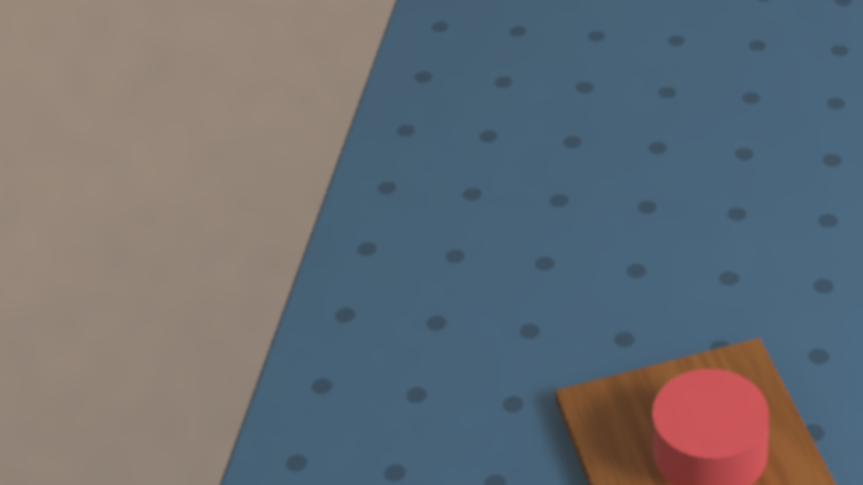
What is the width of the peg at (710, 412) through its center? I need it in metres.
0.048m
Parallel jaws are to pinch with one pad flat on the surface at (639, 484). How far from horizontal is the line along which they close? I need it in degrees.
90 degrees
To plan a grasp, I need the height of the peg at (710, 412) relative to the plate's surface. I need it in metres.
0.025m
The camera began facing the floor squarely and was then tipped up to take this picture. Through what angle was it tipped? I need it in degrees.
46 degrees
